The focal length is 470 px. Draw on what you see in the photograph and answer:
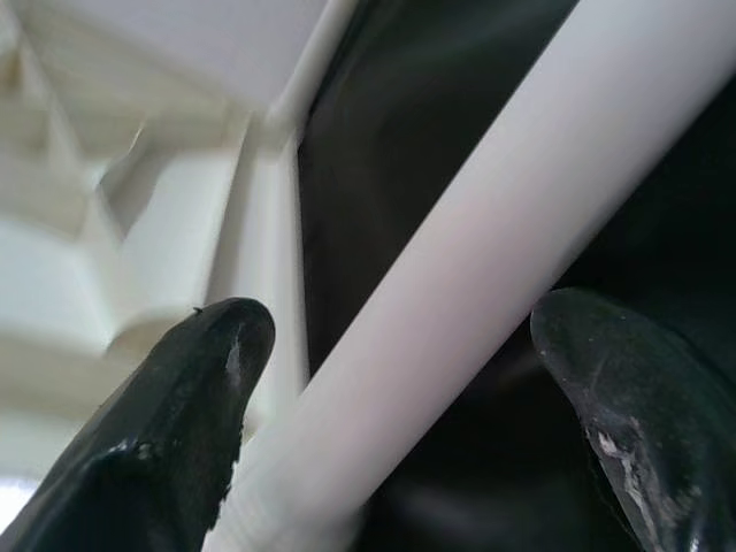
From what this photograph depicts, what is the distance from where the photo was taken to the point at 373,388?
0.104 m

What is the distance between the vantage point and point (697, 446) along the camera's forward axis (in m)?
0.061

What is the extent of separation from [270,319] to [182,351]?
3.3 cm

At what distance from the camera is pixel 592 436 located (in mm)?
80

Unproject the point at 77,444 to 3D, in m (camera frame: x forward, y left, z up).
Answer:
(0.057, 0.035, -0.022)

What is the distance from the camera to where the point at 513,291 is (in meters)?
0.098

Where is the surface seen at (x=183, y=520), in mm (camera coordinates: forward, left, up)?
(63, 25, -34)

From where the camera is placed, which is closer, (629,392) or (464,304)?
(629,392)

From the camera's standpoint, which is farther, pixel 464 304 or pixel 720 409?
pixel 464 304

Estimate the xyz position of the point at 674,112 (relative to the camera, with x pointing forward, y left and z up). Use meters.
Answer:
(0.087, -0.058, 0.029)

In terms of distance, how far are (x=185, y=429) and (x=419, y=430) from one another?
0.060 m

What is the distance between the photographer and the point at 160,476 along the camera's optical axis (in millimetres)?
60

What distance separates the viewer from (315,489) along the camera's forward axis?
109mm

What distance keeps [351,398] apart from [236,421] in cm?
3.1

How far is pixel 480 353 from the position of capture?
10.1 cm

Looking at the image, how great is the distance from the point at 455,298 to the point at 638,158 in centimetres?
4.5

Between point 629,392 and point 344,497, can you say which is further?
point 344,497

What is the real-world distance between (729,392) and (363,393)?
0.217ft

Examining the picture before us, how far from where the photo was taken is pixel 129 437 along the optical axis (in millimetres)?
58

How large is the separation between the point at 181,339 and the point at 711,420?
0.250ft

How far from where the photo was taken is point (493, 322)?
0.099 meters
